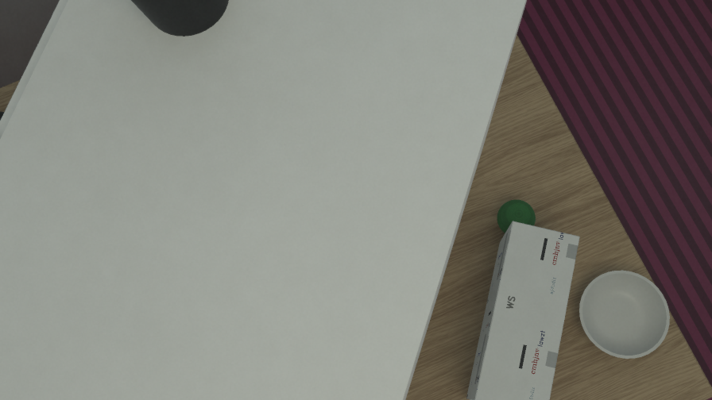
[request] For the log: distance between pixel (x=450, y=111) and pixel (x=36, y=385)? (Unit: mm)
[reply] 241mm.
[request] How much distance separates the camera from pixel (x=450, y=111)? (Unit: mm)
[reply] 348mm.
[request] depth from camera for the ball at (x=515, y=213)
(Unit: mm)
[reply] 710mm.
